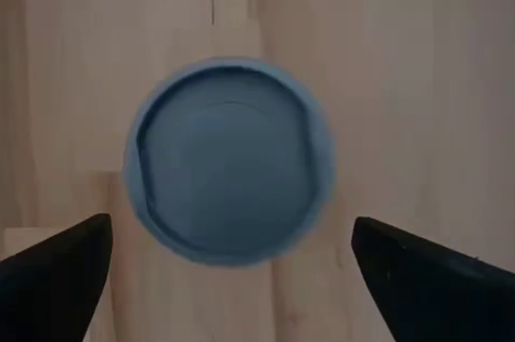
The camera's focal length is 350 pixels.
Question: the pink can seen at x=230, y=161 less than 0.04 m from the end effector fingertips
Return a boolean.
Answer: true

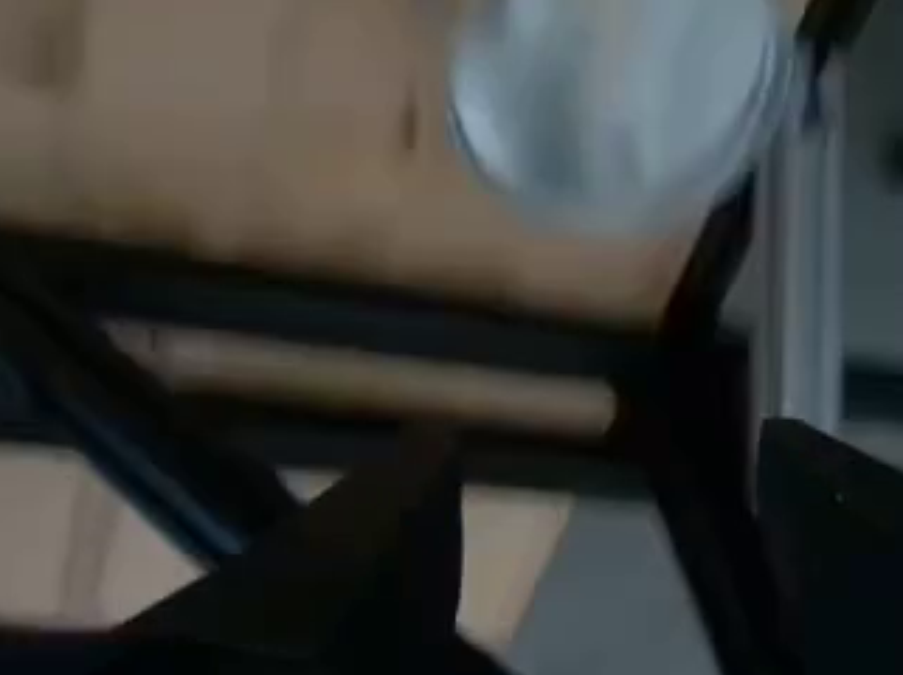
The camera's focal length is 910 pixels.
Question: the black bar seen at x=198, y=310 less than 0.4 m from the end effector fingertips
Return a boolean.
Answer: true

